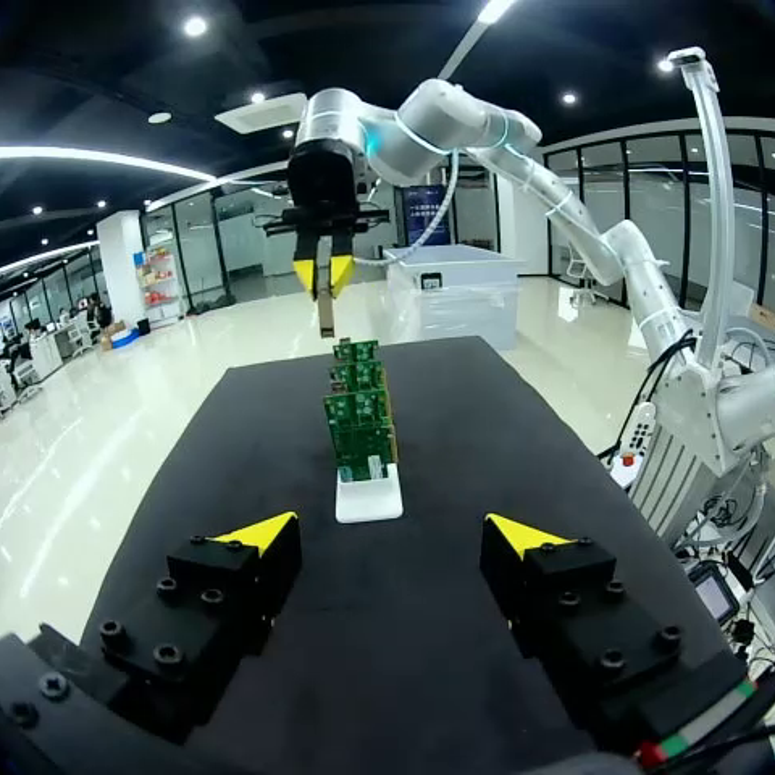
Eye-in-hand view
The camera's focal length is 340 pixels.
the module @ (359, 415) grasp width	6.6 centimetres
